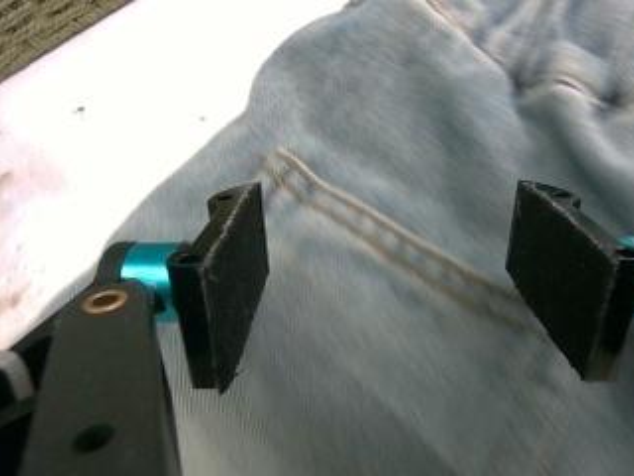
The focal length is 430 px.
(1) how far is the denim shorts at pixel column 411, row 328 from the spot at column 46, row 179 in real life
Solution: 18.6cm
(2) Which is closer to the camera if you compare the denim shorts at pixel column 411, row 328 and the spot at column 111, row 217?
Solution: the denim shorts at pixel column 411, row 328
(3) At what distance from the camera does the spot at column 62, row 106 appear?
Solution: 24.8cm
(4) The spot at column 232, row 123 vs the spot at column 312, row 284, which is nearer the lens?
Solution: the spot at column 312, row 284
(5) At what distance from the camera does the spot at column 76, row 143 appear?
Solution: 22.7cm
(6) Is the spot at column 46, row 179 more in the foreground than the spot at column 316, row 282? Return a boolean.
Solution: false
